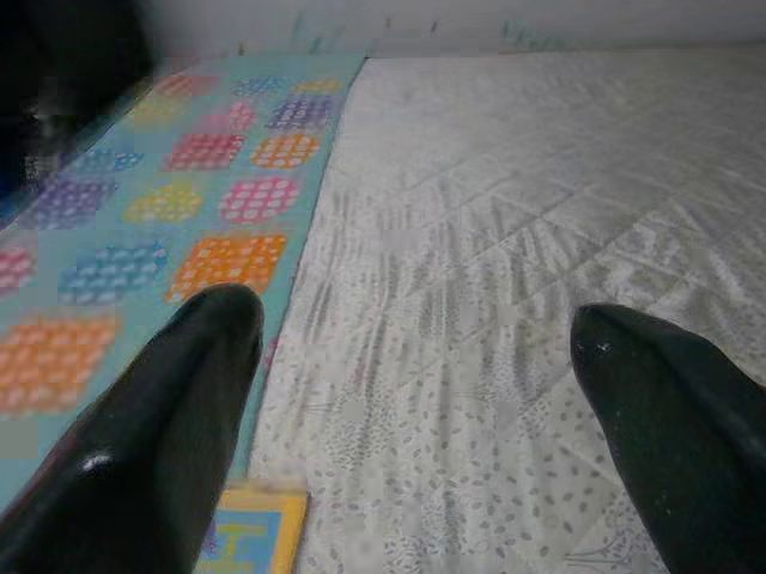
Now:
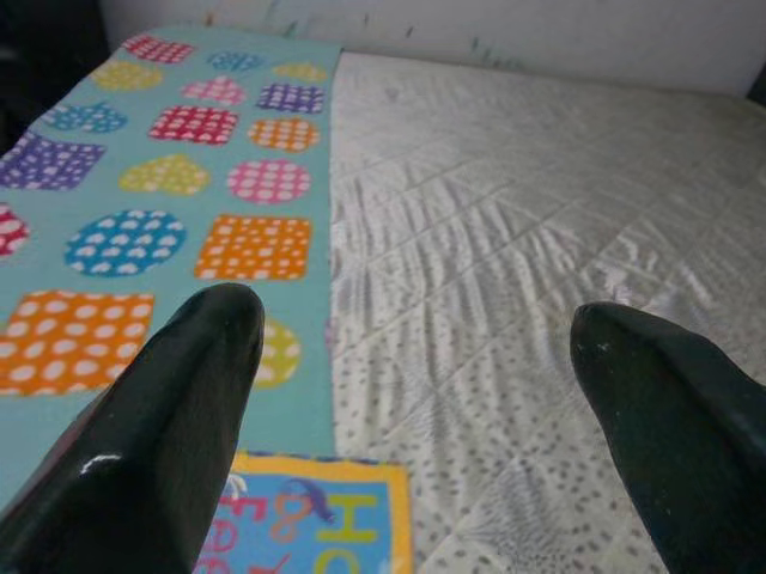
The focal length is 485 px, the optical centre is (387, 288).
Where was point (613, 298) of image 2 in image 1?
[612, 298]
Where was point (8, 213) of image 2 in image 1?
[24, 253]
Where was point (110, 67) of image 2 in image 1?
[140, 109]
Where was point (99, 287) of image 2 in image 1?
[77, 316]
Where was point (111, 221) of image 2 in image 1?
[106, 253]
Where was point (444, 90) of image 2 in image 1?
[465, 83]
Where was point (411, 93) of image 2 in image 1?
[427, 92]
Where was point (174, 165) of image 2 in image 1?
[174, 194]
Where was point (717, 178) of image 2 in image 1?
out of view
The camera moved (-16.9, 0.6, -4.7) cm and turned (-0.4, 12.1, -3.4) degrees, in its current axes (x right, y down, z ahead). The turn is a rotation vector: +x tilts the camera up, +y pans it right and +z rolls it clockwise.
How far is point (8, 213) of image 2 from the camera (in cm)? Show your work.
Match in image 1: (24, 253)
Lens distortion: small
With the camera's turn undone = (24, 253) rotated by (0.4, -12.1, 3.4) degrees = (-166, 212)
Parallax in x = -166 - 8 = -174 px
Pixels from centre = -166 - 387 = -553 px
Depth = (focal length * move right - pixels from centre * move ahead) / parallax = (485 * (-16.9) - (-553) * (-4.7)) / (-174) = (-8196.5 - 2599.1) / (-174) = -10795.6 / (-174) = 62.0 cm
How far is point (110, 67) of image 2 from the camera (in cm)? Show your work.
Match in image 1: (140, 109)
Lens distortion: small
With the camera's turn undone = (140, 109) rotated by (0.4, -12.1, 3.4) degrees = (6, 59)
Parallax in x = 6 - 110 = -104 px
Pixels from centre = 6 - 387 = -381 px
Depth = (focal length * move right - pixels from centre * move ahead) / parallax = (485 * (-16.9) - (-381) * (-4.7)) / (-104) = (-8196.5 - 1790.7) / (-104) = -9987.2 / (-104) = 96.0 cm
